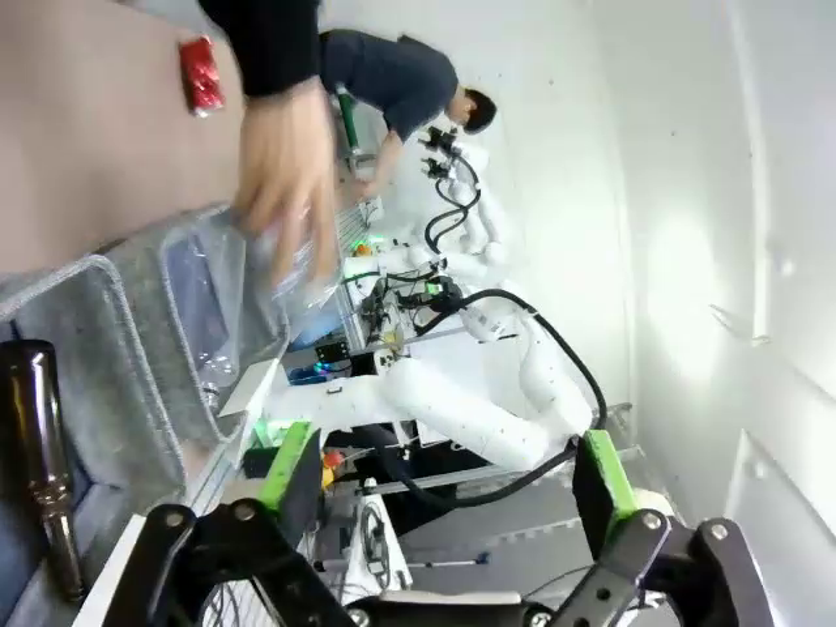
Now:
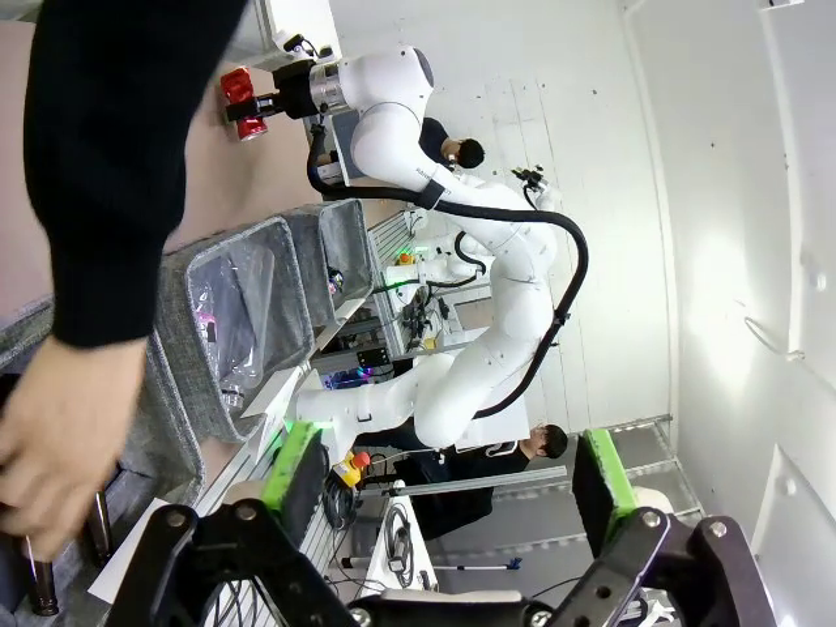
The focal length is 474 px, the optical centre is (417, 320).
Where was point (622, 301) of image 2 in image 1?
[579, 290]
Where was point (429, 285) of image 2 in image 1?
[387, 277]
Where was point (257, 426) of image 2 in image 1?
[239, 425]
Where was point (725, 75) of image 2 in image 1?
[688, 65]
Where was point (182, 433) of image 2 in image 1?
[161, 436]
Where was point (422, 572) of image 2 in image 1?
[398, 572]
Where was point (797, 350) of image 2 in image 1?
[763, 335]
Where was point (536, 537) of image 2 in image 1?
[501, 530]
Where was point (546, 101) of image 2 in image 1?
[503, 91]
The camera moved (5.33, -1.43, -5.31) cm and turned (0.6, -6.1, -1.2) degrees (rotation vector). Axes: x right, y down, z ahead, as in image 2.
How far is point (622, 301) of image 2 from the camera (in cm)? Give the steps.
Match in image 1: (579, 290)
Lens distortion: too large to triangulate
Depth ≈ 366.9 cm
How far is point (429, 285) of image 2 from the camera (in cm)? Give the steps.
Match in image 1: (387, 277)
Lens distortion: small
Without the rotation = (387, 277) rotated by (-0.6, 6.1, 1.2) degrees = (438, 282)
Disparity in x = 438 - 429 = 9 px, too small to triangulate
Depth ≈ 278.3 cm
